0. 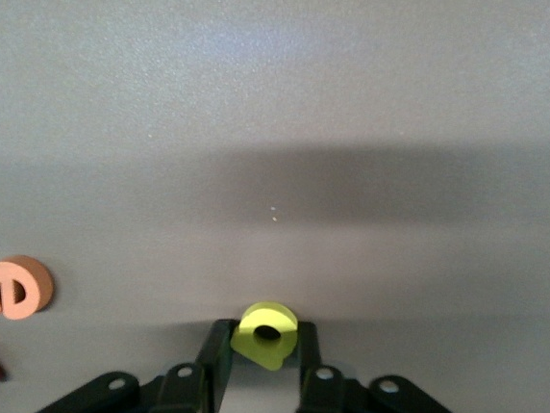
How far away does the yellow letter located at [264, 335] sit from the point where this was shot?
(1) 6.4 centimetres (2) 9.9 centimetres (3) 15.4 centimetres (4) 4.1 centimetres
(3)
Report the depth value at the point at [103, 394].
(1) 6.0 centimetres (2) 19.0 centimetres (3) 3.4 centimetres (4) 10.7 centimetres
(4)
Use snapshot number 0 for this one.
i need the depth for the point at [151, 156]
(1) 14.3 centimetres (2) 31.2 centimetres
(1)
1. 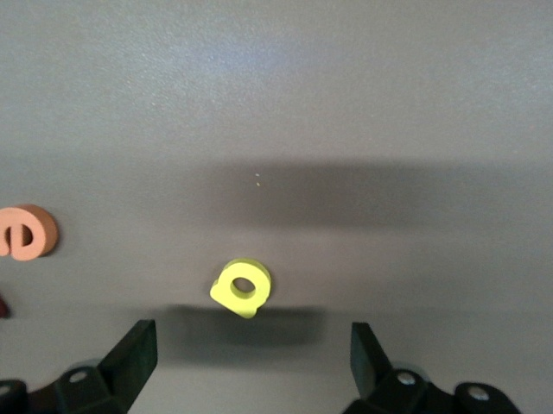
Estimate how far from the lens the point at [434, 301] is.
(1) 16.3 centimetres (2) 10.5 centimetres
(1)
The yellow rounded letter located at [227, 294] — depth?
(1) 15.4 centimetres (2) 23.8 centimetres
(1)
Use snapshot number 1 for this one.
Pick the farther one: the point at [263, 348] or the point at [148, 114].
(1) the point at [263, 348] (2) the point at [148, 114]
(1)
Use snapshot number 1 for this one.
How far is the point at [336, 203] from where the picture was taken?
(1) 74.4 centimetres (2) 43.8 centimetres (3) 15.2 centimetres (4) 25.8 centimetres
(3)
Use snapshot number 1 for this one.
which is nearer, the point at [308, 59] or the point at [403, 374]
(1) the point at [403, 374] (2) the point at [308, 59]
(1)
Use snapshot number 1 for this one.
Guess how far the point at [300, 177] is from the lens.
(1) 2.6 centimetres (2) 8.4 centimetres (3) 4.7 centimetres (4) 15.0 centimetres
(4)
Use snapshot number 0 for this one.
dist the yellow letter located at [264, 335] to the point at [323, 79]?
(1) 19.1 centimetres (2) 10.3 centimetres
(2)
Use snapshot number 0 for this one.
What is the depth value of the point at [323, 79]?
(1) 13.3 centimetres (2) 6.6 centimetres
(1)
